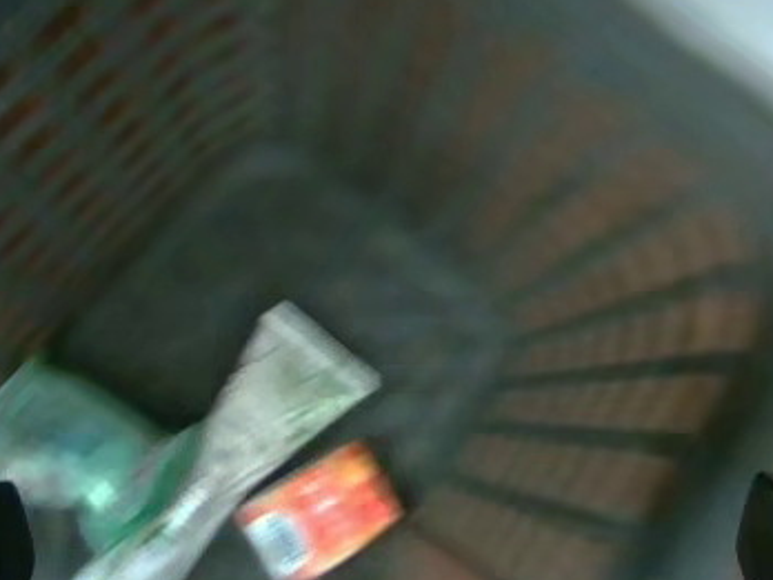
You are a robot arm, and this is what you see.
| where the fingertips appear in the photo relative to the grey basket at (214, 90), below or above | below |
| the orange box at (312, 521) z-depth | 405mm |
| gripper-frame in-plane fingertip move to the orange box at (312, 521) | 44mm left; 234mm down |
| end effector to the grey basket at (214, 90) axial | 318mm |
